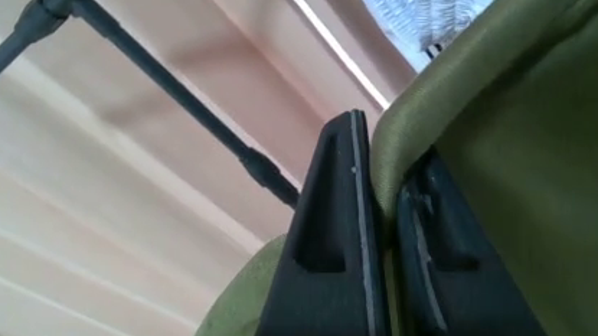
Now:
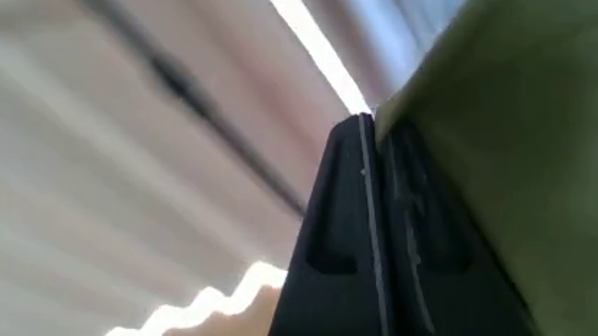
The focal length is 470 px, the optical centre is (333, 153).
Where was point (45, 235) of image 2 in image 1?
[152, 292]
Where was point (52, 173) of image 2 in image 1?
[158, 238]
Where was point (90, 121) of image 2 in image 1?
[189, 193]
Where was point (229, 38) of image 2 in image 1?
[307, 115]
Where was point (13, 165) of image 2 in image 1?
[127, 232]
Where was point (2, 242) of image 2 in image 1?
[117, 298]
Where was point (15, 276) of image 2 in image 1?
[127, 327]
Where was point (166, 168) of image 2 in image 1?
[255, 231]
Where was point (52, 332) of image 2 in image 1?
out of view
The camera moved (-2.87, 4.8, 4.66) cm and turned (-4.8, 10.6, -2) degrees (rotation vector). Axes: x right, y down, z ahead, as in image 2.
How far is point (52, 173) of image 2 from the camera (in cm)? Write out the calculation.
Match in image 1: (158, 238)
Lens distortion: small
With the camera's turn undone = (158, 238) rotated by (4.8, -10.6, 2) degrees = (51, 196)
Parallax in y = 196 - 173 = 23 px
Pixels from centre = 196 - 153 = 43 px
Depth = (focal length * move down - pixels from centre * move ahead) / parallax = (470 * 4.8 - 43 * 4.66) / 23 = (2256 - 200.38) / 23 = 2055.62 / 23 = 89.4 cm
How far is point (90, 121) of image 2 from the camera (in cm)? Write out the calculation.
Match in image 1: (189, 193)
Lens distortion: small
With the camera's turn undone = (189, 193) rotated by (4.8, -10.6, 2) degrees = (87, 148)
Parallax in y = 148 - 121 = 27 px
Pixels from centre = 148 - 153 = -5 px
Depth = (focal length * move down - pixels from centre * move ahead) / parallax = (470 * 4.8 - (-5) * 4.66) / 27 = (2256 - (-23.3)) / 27 = 2279.3 / 27 = 84.4 cm
